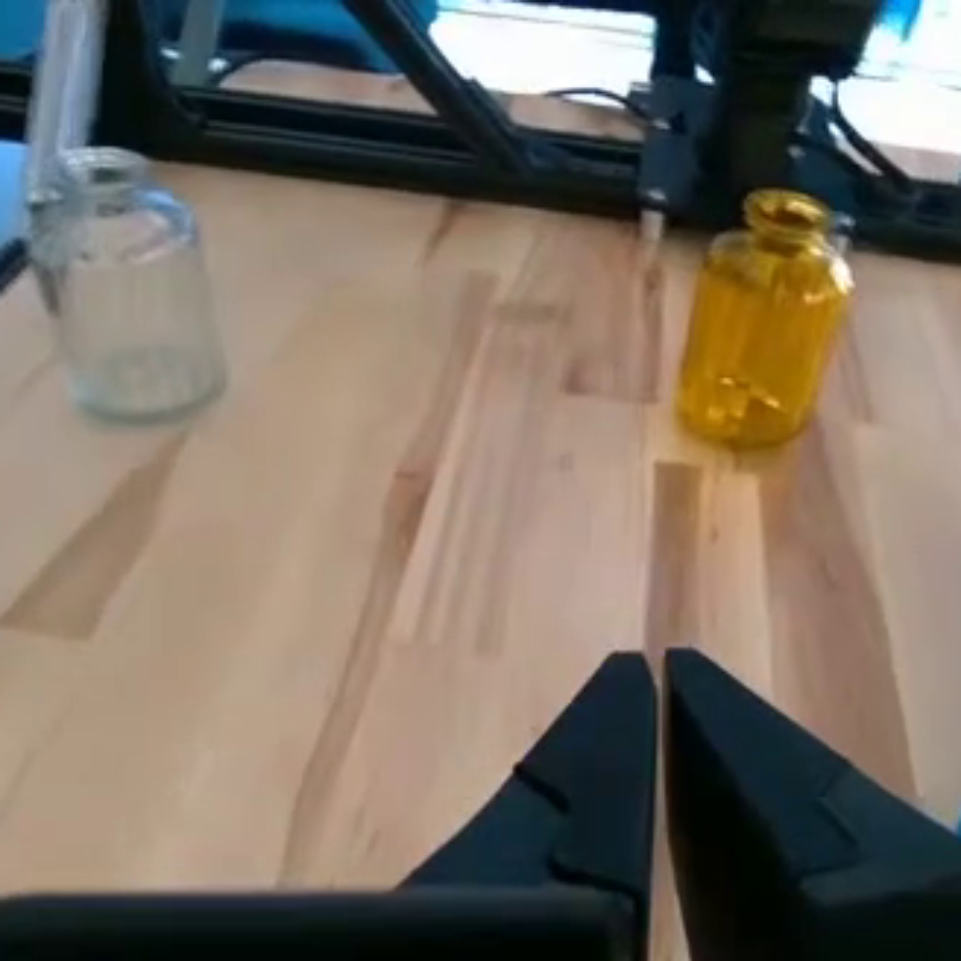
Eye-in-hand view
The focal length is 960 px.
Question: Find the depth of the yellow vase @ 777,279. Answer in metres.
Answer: Maybe 0.371 m.

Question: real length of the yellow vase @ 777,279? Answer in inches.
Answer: 4.1 in end to end.

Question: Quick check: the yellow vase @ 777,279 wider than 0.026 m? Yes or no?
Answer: yes

